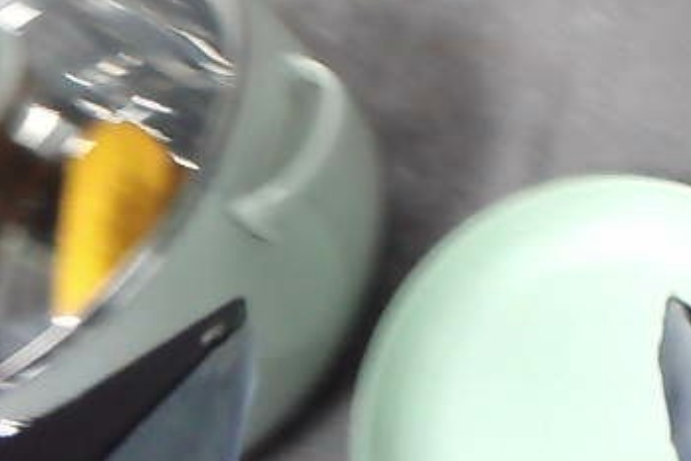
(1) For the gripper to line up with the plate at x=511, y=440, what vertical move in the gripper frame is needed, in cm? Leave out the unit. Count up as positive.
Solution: -17.0
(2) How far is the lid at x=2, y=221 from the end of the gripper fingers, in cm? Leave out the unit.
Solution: 39.8
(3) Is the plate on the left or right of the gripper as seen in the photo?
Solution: right
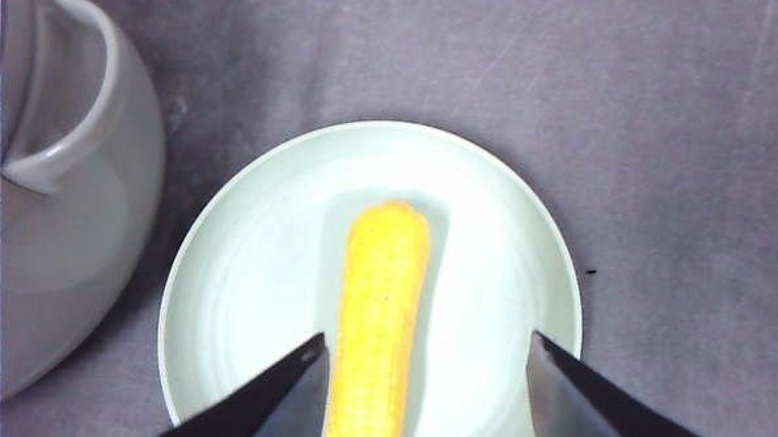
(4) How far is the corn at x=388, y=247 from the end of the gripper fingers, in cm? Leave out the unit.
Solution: 13.8
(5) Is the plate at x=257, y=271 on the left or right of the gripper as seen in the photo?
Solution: left
